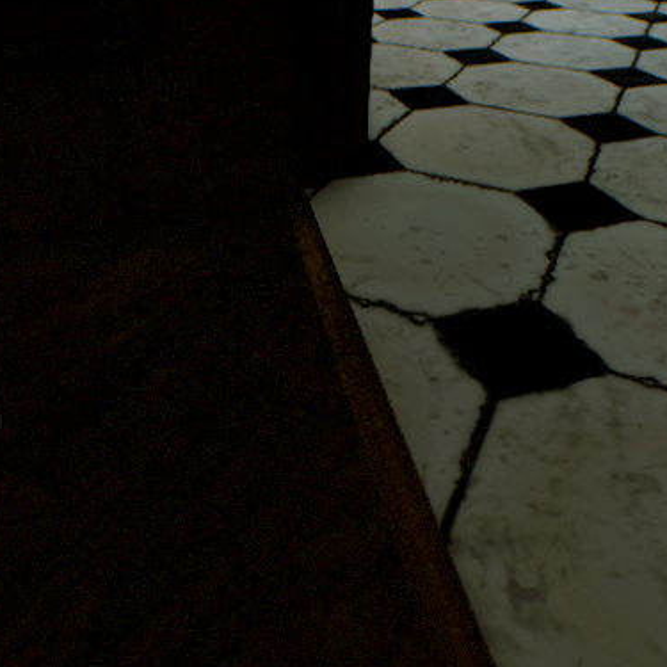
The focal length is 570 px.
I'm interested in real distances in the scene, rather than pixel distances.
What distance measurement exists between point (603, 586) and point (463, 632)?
0.42 feet

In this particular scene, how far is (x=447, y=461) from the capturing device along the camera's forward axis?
543 mm

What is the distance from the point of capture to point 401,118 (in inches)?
50.7

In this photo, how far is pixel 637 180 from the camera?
1042 mm

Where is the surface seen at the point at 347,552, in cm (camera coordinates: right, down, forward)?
(1, 18, 47)

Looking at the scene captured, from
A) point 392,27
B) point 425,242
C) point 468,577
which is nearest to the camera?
point 468,577

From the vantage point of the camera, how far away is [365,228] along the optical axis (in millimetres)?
901

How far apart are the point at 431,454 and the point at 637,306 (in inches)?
15.4

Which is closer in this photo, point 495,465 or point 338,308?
point 495,465

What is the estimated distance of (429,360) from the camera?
66 centimetres

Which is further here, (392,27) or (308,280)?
(392,27)

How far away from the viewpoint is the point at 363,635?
0.41 meters

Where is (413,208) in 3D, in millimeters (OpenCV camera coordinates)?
(136, -204, 953)

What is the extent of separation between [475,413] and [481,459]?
62mm

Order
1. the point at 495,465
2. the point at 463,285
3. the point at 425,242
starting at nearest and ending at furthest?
1. the point at 495,465
2. the point at 463,285
3. the point at 425,242

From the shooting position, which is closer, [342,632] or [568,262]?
[342,632]

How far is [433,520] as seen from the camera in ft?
1.61

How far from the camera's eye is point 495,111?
52.2 inches

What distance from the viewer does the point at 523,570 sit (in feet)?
1.49

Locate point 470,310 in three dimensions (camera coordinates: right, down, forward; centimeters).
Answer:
(18, -3, 73)

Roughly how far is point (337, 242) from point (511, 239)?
27 centimetres

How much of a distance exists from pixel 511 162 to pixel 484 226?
269 millimetres

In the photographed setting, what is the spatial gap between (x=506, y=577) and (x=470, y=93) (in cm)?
127
